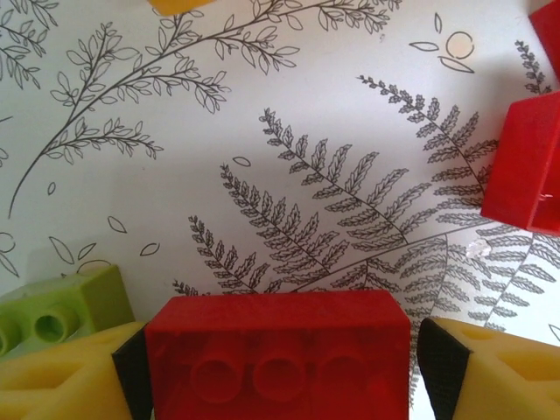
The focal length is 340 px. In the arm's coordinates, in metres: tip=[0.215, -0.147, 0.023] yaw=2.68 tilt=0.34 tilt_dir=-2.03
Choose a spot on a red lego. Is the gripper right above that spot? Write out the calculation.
Red lego: at (292, 356)
Where the gripper would land: (289, 335)
Offset right in the picture ≈ 0.000 m
Offset up in the picture ≈ 0.004 m
Picture right, in the arm's axes = (cos(yaw), sin(yaw)) = (cos(2.68), sin(2.68)) = (-0.895, 0.445)
Picture up, in the arm's axes = (-sin(yaw), cos(yaw)) = (-0.445, -0.895)
Move = offset right · picture right + offset up · picture up = 0.000 · (-0.895, 0.445) + 0.004 · (-0.445, -0.895) = (-0.002, -0.004) m
New position = tip + move = (0.215, -0.147) + (-0.002, -0.004) = (0.213, -0.151) m
Length of the move = √((-0.002)² + (-0.004)²) = 0.004 m
Lined up (within 0.02 m)? 0.004 < 0.02, so yes
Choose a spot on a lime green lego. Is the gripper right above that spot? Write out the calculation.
Lime green lego: at (45, 314)
Where the gripper would land: (289, 335)
Offset right in the picture ≈ -0.060 m
Offset up in the picture ≈ 0.011 m
Picture right, in the arm's axes = (cos(yaw), sin(yaw)) = (cos(2.68), sin(2.68)) = (-0.895, 0.445)
Picture up, in the arm's axes = (-sin(yaw), cos(yaw)) = (-0.445, -0.895)
Move = offset right · picture right + offset up · picture up = -0.060 · (-0.895, 0.445) + 0.011 · (-0.445, -0.895) = (0.049, -0.037) m
New position = tip + move = (0.215, -0.147) + (0.049, -0.037) = (0.264, -0.184) m
Length of the move = √(0.049² + (-0.037)²) = 0.061 m
Lined up (within 0.02 m)? 0.061 ≥ 0.02, so no
